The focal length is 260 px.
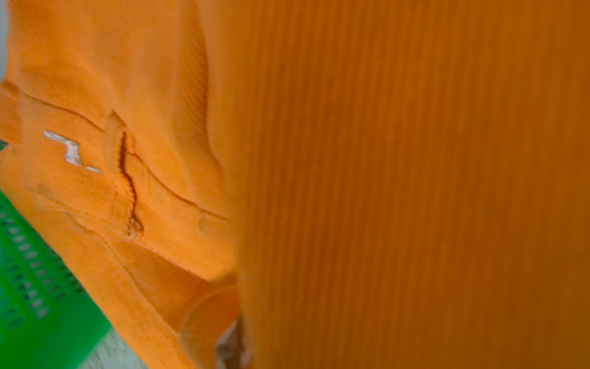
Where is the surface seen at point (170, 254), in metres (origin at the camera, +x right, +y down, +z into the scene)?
(-0.058, 0.030, 0.128)

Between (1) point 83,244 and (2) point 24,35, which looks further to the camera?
(1) point 83,244

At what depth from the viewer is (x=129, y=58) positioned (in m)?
0.098

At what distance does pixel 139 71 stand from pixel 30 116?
9.7cm

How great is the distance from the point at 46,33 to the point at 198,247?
0.371 feet

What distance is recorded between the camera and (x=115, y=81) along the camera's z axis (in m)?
0.106

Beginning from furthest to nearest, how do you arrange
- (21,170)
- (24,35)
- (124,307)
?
(21,170) → (124,307) → (24,35)

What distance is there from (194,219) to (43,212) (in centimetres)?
15.3

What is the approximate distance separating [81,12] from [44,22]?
0.027 m

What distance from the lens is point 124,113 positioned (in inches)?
4.31

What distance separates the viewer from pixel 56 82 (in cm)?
12.8

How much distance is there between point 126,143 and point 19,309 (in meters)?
0.158

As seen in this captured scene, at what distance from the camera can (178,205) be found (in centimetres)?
10.8

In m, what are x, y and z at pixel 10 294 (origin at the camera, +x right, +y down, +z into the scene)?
(-0.186, 0.066, 0.187)

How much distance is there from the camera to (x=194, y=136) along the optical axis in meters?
0.087

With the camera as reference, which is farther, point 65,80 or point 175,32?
point 65,80

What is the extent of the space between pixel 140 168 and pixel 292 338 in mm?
93

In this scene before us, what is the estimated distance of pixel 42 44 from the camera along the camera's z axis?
122 mm

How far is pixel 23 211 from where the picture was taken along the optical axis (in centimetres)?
20.3

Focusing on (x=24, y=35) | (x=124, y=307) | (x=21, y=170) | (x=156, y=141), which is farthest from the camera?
(x=21, y=170)

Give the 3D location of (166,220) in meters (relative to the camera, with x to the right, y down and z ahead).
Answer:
(-0.055, 0.014, 0.118)

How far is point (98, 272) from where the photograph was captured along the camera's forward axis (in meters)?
0.162

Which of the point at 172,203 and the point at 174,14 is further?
the point at 172,203
